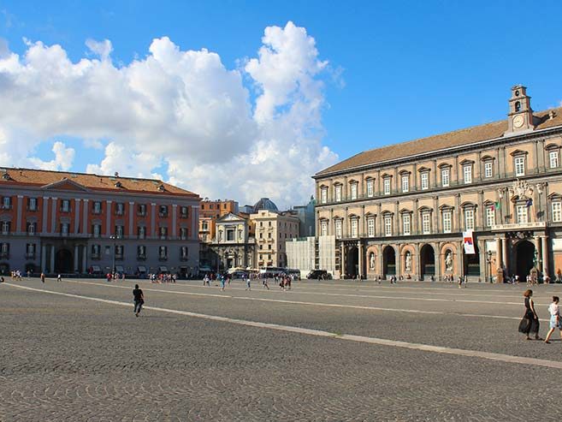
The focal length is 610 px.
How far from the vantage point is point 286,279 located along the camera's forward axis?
53.2 metres

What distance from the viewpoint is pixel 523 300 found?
113ft

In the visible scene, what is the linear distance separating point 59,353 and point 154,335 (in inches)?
156

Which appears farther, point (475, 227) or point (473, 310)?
point (475, 227)

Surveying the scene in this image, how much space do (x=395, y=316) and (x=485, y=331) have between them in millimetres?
5579

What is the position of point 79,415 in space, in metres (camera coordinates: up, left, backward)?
(-2.64, 2.60, -7.90)

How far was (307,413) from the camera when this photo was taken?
8082mm

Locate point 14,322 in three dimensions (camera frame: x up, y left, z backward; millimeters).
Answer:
(-3589, 8584, -19745)

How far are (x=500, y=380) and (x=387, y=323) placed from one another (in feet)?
32.9

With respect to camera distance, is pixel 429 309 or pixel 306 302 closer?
pixel 429 309

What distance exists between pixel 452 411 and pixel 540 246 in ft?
205

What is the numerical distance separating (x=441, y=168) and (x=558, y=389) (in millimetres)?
69977

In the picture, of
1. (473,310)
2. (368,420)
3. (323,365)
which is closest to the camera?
(368,420)

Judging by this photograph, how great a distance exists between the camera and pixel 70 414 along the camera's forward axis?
7.94 m

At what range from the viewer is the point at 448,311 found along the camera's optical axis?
26336mm

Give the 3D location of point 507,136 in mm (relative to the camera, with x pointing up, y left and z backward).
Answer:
(8527, -25981, -69444)

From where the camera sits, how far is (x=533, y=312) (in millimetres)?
16264

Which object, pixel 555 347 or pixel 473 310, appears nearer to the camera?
pixel 555 347

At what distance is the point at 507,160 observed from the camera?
69.7 meters

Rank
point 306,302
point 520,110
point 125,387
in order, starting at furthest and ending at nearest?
point 520,110
point 306,302
point 125,387

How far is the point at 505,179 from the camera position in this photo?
69.6m

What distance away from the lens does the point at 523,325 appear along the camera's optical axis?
1625cm

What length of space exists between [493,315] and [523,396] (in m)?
15.6
